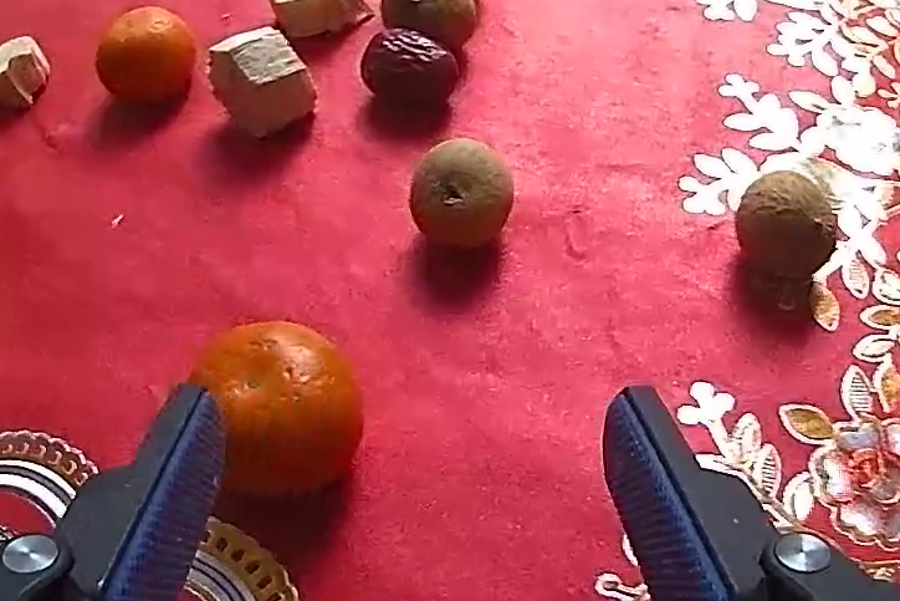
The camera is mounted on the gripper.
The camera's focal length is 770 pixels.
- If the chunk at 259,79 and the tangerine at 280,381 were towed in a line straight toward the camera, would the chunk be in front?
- no
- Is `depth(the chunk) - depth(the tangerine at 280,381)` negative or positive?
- positive
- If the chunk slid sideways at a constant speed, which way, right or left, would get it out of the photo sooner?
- left
